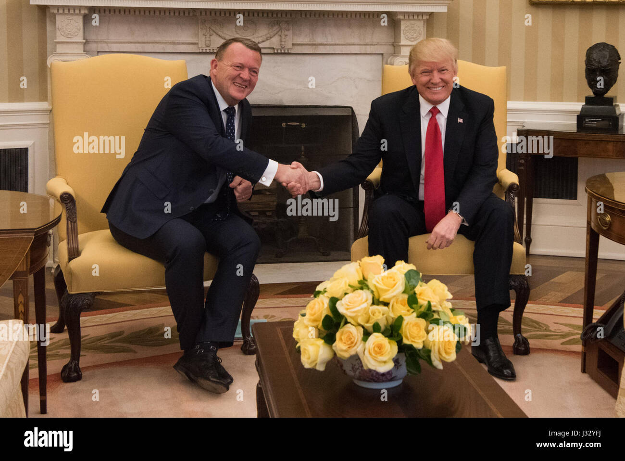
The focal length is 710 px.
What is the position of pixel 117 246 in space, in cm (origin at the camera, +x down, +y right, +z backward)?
(6, -71, -257)

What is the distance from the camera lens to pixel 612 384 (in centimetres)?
239

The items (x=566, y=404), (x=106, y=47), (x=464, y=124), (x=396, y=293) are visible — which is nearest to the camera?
(x=396, y=293)

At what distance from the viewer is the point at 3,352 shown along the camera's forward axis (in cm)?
150

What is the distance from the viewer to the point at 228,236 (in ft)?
8.42

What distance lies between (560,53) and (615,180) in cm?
213

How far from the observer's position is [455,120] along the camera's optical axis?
108 inches

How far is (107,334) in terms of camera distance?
304 cm

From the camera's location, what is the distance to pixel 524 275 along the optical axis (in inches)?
105

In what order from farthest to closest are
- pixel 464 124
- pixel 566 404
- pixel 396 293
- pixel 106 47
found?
1. pixel 106 47
2. pixel 464 124
3. pixel 566 404
4. pixel 396 293

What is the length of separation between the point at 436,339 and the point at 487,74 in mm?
1967

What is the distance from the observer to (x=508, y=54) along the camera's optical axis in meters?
4.39

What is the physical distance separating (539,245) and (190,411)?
2936 millimetres

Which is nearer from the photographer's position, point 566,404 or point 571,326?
point 566,404

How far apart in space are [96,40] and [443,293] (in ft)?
10.4

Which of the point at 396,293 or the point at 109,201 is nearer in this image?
the point at 396,293

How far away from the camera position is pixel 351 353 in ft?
4.81

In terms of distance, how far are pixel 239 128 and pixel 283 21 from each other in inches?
63.9

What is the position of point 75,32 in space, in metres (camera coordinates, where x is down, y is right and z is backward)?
(-1.10, -1.32, -3.92)

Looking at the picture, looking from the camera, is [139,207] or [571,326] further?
[571,326]

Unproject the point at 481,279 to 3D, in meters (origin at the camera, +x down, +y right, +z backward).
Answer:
(0.18, 0.62, -2.57)

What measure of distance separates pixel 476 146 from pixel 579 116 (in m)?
1.61

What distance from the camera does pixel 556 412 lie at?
2268 millimetres
